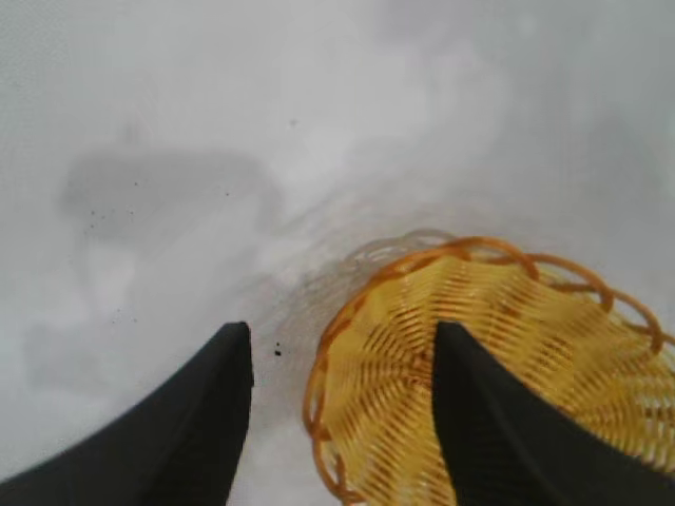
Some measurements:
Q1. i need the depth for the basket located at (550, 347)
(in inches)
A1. 8.5 in

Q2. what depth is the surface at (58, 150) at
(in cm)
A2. 21.2 cm

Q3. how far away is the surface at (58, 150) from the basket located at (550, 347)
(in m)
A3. 0.207 m

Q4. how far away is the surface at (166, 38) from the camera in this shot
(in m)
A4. 0.215 m

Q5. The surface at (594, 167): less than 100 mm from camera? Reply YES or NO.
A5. NO

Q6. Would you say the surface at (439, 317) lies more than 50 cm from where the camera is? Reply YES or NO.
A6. NO

